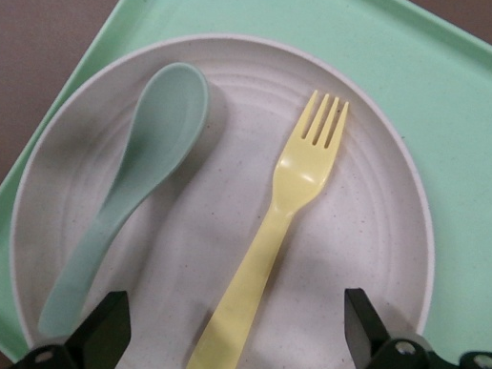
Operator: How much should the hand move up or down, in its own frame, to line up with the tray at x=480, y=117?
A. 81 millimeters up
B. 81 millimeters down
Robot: A.
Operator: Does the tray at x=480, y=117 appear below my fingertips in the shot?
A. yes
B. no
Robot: B.
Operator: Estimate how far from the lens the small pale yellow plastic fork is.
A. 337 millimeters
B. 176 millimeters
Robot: B.
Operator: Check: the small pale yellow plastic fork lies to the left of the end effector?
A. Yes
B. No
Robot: B.
